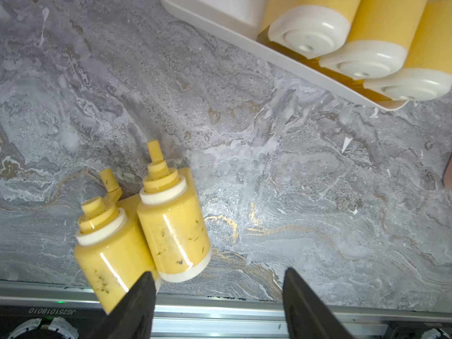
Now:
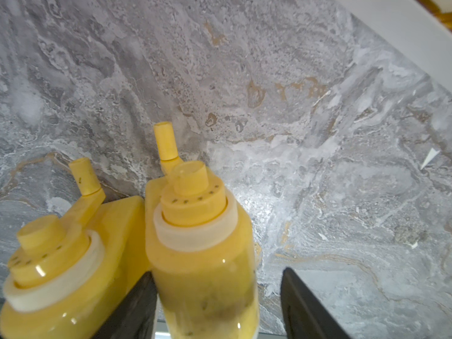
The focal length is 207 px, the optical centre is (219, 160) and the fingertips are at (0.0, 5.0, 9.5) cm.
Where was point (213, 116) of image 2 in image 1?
[189, 132]
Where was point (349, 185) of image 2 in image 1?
[292, 169]
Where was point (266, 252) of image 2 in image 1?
[240, 228]
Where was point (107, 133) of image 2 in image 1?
[120, 151]
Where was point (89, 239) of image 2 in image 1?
[118, 211]
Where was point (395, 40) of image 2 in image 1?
[297, 72]
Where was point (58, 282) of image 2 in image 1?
[103, 229]
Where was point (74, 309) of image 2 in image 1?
[112, 244]
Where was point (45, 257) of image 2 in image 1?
[98, 215]
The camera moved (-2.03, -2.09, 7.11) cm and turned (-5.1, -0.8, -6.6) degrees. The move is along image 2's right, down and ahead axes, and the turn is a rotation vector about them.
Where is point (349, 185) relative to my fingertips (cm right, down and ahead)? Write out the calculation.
Match in image 1: (292, 169)
Lens distortion: small
Corrected for the turn = (292, 169) rotated by (5.1, 0.8, 6.6) degrees = (295, 159)
Shift in x = 295 − 349 = -54 px
Pixels from centre = 295 − 219 = 76 px
Depth = (focal length × move right − pixels from centre × move ahead) ÷ shift = (207 × (-2.03) − 76 × 7.11) ÷ (-54) = (-420.21 − 540.36) ÷ (-54) = -960.57 ÷ (-54) = 17.8 cm
Right of the camera ≈ 11.3 cm
Down from the camera ≈ 1.9 cm
From the fingertips = (right, down, depth) − fingertips = (11.3, 1.9, 17.8) − (0.0, 5.0, 9.5) = (11.3, -3.1, 8.3) cm
Between the fingers? no
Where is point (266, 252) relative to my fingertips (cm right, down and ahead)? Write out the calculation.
Match in image 1: (240, 228)
Lens distortion: small
Corrected for the turn = (240, 228) rotated by (5.1, 0.8, 6.6) degrees = (236, 210)
Shift in y = 210 − 252 = -42 px
Pixels from centre = 210 − 160 = 50 px
Depth = (focal length × move down − pixels from centre × move ahead) ÷ shift = (207 × (-2.09) − 50 × 7.11) ÷ (-42) = (-432.63 − 355.5) ÷ (-42) = -788.13 ÷ (-42) = 18.8 cm
Right of the camera ≈ 4.3 cm
Down from the camera ≈ 7.8 cm
From the fingertips = (right, down, depth) − fingertips = (4.3, 7.8, 18.8) − (0.0, 5.0, 9.5) = (4.3, 2.8, 9.3) cm
Between the fingers? no
